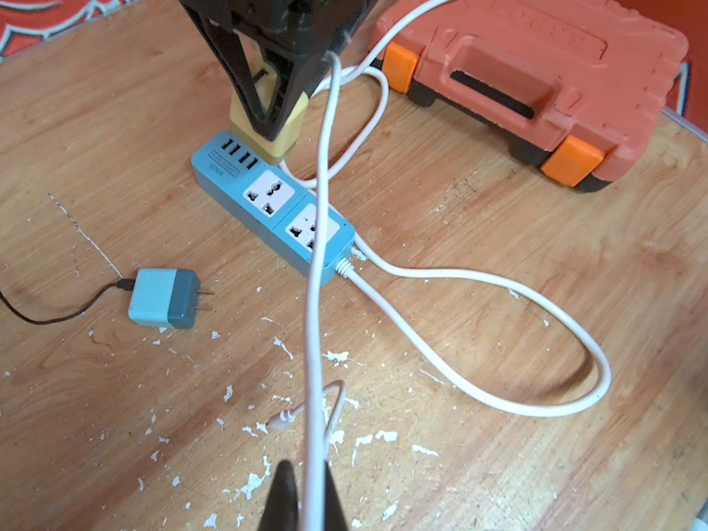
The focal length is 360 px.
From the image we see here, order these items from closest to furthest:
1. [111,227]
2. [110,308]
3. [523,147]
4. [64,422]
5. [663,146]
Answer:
[64,422] → [110,308] → [111,227] → [523,147] → [663,146]

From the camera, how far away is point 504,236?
0.36m

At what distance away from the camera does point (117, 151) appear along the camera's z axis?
1.096 feet

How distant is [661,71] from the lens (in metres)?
0.39

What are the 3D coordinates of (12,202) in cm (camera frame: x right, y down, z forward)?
(-32.1, -5.5, 29.5)

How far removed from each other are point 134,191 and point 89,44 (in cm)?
21.7

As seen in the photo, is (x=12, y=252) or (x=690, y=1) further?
(x=690, y=1)

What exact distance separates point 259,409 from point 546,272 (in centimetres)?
27.2

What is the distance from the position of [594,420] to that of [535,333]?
0.07 metres

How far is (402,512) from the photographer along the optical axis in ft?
0.83

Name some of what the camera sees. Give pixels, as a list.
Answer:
- thin white cable (315, 275)

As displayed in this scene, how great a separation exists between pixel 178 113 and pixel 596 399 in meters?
0.44

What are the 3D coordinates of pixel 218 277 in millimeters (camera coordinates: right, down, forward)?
(-118, 10, 298)

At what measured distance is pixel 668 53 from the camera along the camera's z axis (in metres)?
0.40

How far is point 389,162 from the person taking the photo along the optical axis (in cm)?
37.5

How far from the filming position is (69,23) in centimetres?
41.2

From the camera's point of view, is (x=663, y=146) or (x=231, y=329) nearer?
(x=231, y=329)

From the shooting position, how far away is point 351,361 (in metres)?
0.29
